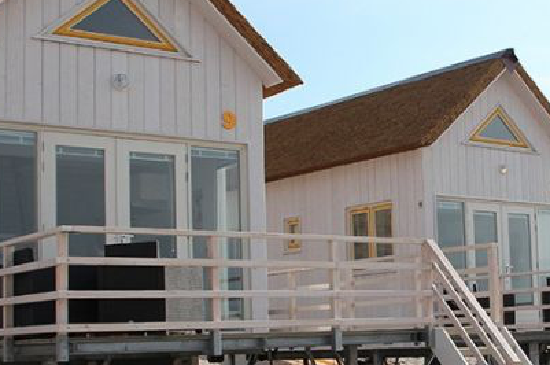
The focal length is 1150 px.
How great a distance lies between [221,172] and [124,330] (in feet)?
13.6

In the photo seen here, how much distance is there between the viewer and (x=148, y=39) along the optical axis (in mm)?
15089

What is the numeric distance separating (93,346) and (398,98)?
12.7 m

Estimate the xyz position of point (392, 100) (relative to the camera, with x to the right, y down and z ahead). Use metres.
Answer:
(2.37, -1.65, 23.15)

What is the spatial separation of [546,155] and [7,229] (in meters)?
12.0

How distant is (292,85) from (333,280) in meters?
3.51

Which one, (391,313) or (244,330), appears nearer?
(244,330)

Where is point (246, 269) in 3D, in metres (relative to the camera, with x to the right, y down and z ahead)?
(-0.37, 1.14, 15.09)

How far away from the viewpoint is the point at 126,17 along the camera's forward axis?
15024mm

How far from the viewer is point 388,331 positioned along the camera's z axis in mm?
14063

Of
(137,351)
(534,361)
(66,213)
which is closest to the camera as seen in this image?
(137,351)

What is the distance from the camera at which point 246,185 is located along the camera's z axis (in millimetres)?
15336

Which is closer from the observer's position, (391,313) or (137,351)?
(137,351)

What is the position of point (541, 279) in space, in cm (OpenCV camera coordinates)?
(502, 182, 2138)

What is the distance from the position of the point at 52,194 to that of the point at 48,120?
2.97ft

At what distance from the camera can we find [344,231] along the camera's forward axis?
21567 mm

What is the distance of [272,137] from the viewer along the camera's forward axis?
25.9 metres

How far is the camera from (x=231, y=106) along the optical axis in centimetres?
1552

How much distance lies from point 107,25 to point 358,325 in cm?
492

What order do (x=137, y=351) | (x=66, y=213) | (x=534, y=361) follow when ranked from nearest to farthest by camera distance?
(x=137, y=351), (x=66, y=213), (x=534, y=361)

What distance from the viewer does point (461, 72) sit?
873 inches

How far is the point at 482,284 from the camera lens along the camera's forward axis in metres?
20.7

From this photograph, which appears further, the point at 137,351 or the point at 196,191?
the point at 196,191
